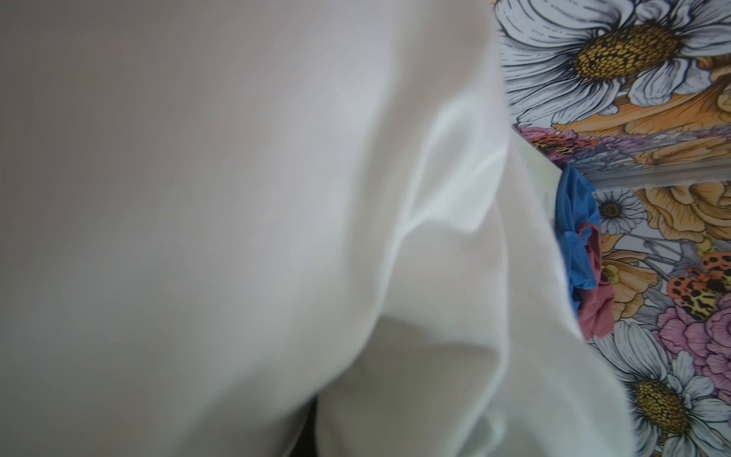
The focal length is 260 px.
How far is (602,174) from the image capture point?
717 millimetres

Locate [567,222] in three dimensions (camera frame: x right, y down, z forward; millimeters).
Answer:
(430, 4, 526)

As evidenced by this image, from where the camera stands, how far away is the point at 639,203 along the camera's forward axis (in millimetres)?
666

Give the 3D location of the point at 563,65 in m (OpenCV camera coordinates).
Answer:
(0.250, -0.176, 0.311)

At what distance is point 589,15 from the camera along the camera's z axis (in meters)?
0.246

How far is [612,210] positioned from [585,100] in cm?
50.2

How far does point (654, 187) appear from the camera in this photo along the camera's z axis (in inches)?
25.51

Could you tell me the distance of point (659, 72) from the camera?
31.9 centimetres

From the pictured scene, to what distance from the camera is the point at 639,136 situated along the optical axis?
0.489 meters

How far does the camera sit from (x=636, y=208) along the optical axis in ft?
2.194

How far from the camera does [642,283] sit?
2.140ft

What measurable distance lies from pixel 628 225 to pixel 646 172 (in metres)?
0.130

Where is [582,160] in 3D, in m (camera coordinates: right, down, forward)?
(0.548, -0.136, 0.624)

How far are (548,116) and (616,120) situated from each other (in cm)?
12.4

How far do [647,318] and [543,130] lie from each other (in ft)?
1.855

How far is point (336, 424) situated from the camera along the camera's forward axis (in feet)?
0.205
